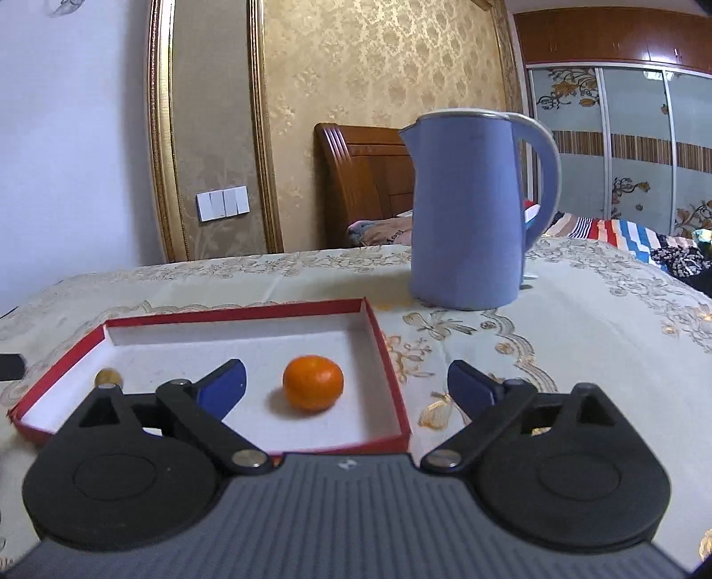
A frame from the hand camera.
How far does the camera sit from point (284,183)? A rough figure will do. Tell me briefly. Somewhere near 46 inches.
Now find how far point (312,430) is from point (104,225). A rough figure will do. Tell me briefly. Somewhere around 40 inches.
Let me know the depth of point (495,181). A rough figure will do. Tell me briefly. Roughly 13 inches.
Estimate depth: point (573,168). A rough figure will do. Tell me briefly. Looks like 103 inches.
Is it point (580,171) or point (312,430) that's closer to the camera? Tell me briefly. Closer: point (312,430)
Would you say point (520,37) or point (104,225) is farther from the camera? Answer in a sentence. I think point (520,37).
